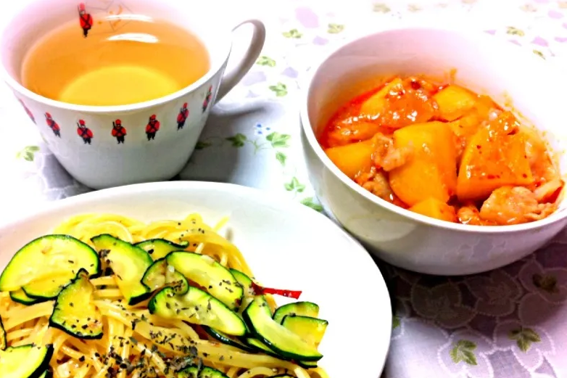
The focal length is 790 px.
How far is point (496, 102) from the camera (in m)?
0.343
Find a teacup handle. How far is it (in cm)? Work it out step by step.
Position in the image: (244, 60)
Edge pixels: (220, 100), (262, 22)
Apparent span = √((262 - 220)² + (100 - 22)²) = 89 px
Physical span ≈ 4.0 cm
Depth = focal length × physical span / apparent span = 790 × 4.0 / 89 = 35.5 cm
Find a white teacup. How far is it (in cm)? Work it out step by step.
Position in the image: (125, 122)
Edge pixels: (7, 81), (229, 90)
Apparent span = √((229 - 7)² + (90 - 81)²) = 222 px
Physical span ≈ 9.3 cm
Depth = focal length × physical span / apparent span = 790 × 9.3 / 222 = 33.1 cm
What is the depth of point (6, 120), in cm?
38.7
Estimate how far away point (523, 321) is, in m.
0.317
